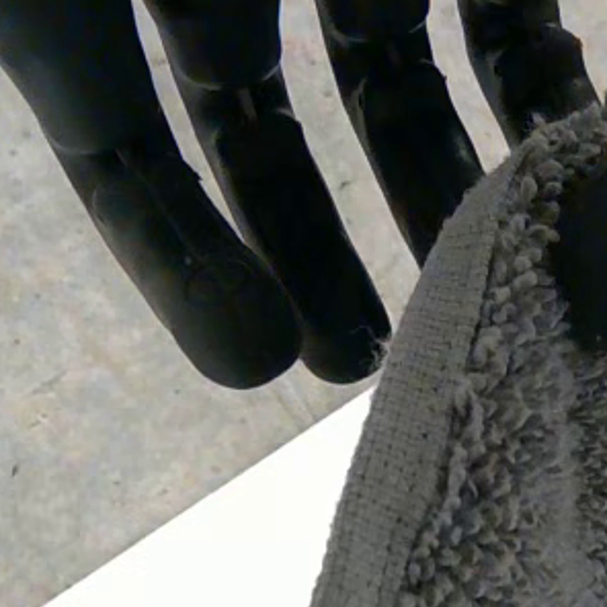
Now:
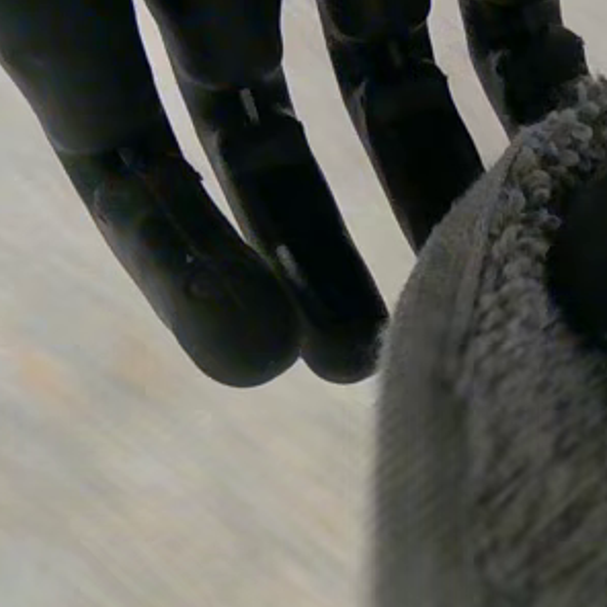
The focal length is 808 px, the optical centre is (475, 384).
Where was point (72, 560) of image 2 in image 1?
out of view
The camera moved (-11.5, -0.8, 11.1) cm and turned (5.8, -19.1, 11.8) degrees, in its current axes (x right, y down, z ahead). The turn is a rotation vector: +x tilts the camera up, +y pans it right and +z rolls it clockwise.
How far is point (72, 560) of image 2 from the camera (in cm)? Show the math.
In image 1: out of view, so can't triangulate
Estimated depth ≈ 52.8 cm
